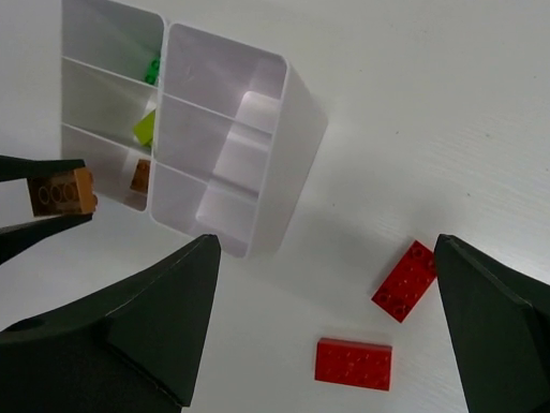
**Would the red studded plastic brick at x=354, y=364 make it through a 0.6 in-wide passage?
1) Yes
2) No**
2

